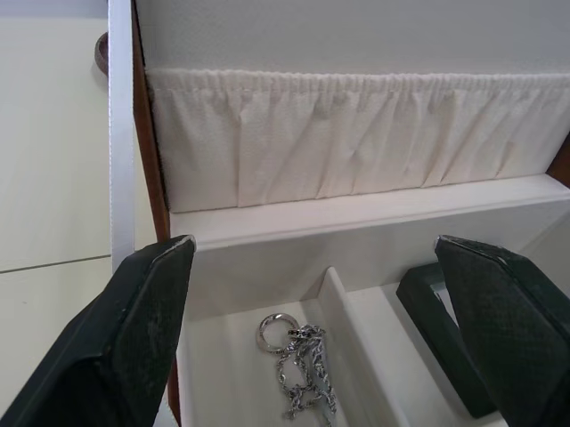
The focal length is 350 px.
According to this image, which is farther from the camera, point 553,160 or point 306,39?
point 553,160

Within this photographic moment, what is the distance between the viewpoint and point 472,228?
0.602ft

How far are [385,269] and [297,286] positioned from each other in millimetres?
49

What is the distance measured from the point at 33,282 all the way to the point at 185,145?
0.138 meters

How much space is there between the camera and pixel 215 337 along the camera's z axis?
17.0 cm

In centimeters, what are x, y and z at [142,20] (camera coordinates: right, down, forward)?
(-4.5, -6.0, 10.9)

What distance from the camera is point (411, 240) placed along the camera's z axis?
0.177 meters

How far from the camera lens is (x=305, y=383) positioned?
0.159m

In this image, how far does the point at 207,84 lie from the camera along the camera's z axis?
12.7 centimetres

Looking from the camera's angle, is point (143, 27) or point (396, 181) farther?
point (396, 181)

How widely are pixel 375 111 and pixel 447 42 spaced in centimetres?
4.1

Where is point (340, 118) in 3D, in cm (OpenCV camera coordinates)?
(2.4, -4.0, 15.1)

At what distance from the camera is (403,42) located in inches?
5.59

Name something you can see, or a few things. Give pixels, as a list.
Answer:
- ring (262, 335)

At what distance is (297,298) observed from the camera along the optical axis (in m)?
0.184

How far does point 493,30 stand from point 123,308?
177 mm

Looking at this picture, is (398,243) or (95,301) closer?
(95,301)

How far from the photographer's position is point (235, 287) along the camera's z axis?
16.7cm
